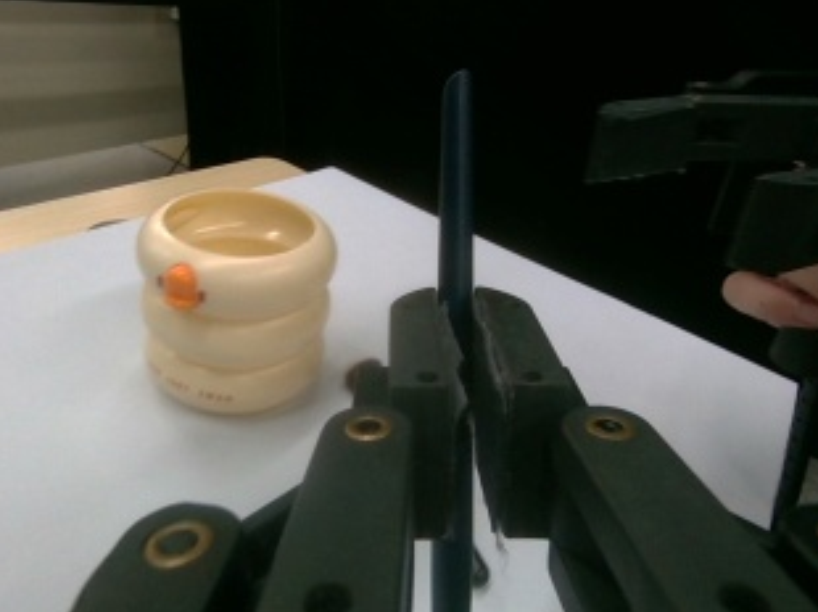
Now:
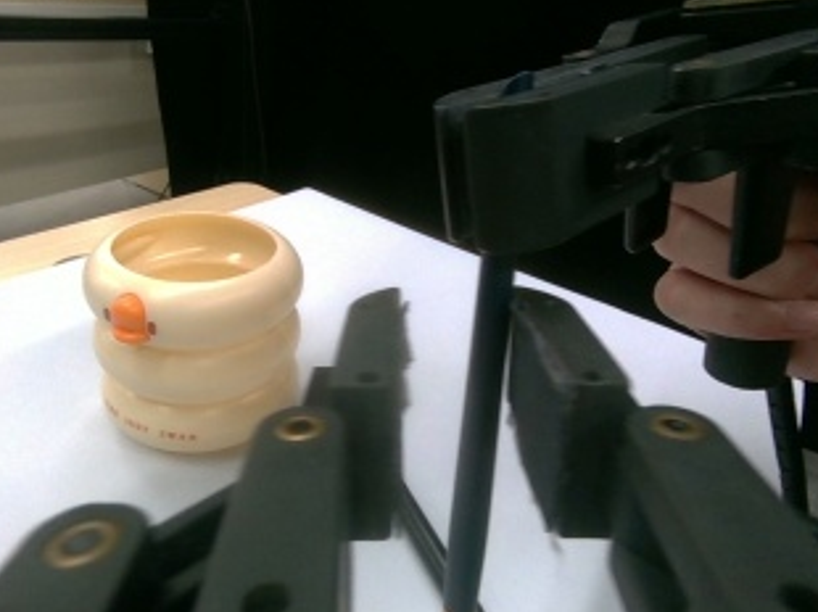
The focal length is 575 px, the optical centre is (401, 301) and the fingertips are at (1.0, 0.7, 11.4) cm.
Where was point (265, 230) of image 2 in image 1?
[303, 211]
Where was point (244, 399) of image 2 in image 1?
[276, 367]
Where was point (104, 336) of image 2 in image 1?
[152, 301]
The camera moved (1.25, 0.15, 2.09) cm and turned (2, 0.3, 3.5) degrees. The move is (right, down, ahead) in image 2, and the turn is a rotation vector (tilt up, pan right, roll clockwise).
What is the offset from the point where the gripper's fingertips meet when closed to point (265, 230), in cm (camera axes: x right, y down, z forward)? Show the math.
In image 1: (303, 211)
Lens distortion: small
Without the rotation = (303, 211) rotated by (-2, -0.3, -3.5) degrees = (296, 238)
Shift in x = 296 − 265 = 31 px
Pixels from centre = 296 − 401 = -105 px
Depth = (focal length × move right − pixels from centre × move ahead) / shift = (575 × 1.25 − (-105) × 2.09) / 31 = (718.75 − (-219.45)) / 31 = 938.2 / 31 = 30.3 cm
Right of the camera = (x − centre x) × depth / focal length = (265 − 401) × 30.3 / 575 = -7.2 cm
Down from the camera = (y − centre y) × depth / focal length = (230 − 301) × 30.3 / 575 = -3.7 cm
Offset = (right, down, depth) − fingertips = (-7.2, -3.7, 30.3) − (1.0, 0.7, 11.4) = (-8.2, -4.4, 18.9) cm
If I closed now, would that point be between the fingertips? no
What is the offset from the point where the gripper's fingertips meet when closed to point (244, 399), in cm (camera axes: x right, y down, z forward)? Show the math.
In image 1: (276, 367)
Lens distortion: small
Without the rotation = (276, 367) rotated by (-2, -0.3, -3.5) degrees = (277, 395)
Shift in x = 277 − 244 = 33 px
Pixels from centre = 277 − 401 = -124 px
Depth = (focal length × move right − pixels from centre × move ahead) / shift = (575 × 1.25 − (-124) × 2.09) / 33 = (718.75 − (-259.16)) / 33 = 977.91 / 33 = 29.6 cm
Right of the camera = (x − centre x) × depth / focal length = (244 − 401) × 29.6 / 575 = -8.1 cm
Down from the camera = (y − centre y) × depth / focal length = (399 − 301) × 29.6 / 575 = 5.0 cm
Offset = (right, down, depth) − fingertips = (-8.1, 5.0, 29.6) − (1.0, 0.7, 11.4) = (-9.1, 4.3, 18.2) cm
If I closed now, would that point be between the fingertips? no
